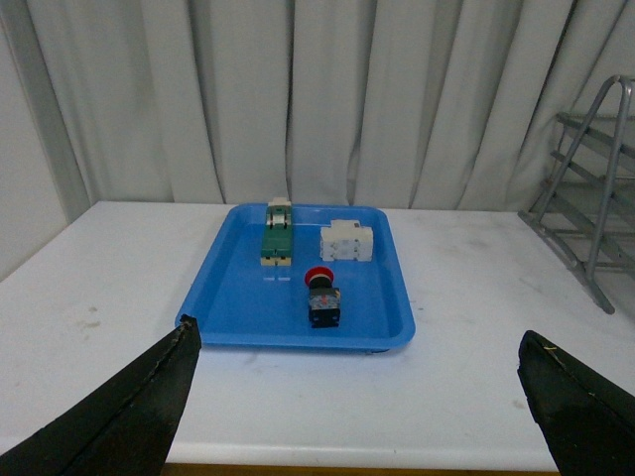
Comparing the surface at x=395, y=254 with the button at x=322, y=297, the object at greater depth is the surface at x=395, y=254.
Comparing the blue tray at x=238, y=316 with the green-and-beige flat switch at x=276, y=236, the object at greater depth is the green-and-beige flat switch.
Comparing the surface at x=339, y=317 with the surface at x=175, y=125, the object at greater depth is the surface at x=175, y=125.
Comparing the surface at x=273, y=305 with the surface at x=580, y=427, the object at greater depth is the surface at x=273, y=305.
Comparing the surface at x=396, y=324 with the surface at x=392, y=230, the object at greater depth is the surface at x=392, y=230.
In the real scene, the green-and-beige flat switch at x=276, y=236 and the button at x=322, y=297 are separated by 15.8 cm, point to point.
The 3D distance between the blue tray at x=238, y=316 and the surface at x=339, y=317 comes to 12.4 cm.
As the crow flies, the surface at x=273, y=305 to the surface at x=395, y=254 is 18.6 cm.
